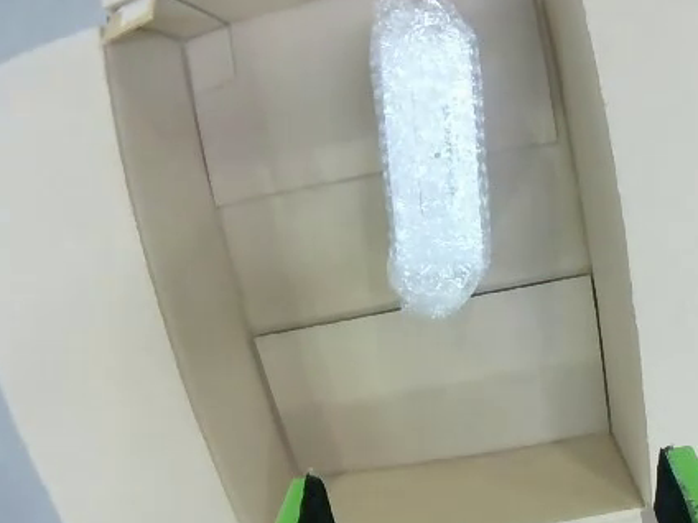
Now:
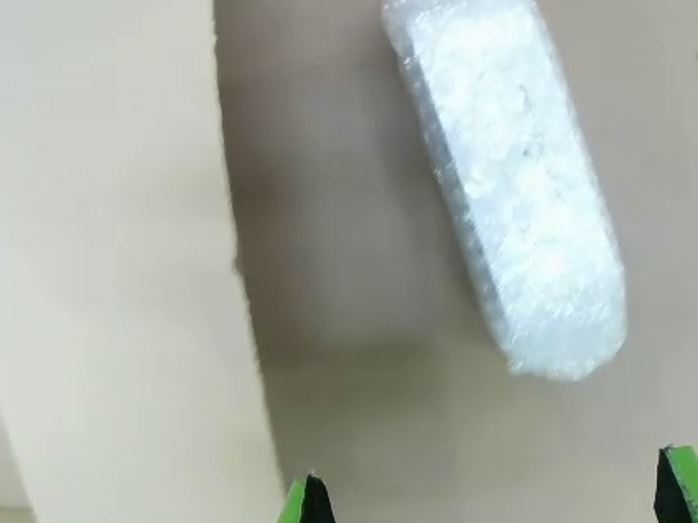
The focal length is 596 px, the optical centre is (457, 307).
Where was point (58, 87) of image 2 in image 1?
out of view
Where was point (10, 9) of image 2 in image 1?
[657, 49]
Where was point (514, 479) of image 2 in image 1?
out of view
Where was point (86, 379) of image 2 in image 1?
out of view
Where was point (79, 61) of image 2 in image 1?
out of view
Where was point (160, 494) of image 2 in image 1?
out of view
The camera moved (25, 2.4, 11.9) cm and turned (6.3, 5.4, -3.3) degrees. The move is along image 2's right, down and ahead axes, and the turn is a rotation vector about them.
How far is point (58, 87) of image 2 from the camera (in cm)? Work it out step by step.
In image 1: out of view, so can't triangulate
Estimated depth ≈ 16.9 cm
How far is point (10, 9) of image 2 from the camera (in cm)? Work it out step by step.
In image 1: (657, 49)
Lens distortion: too large to triangulate
Estimated depth ≈ 16.1 cm
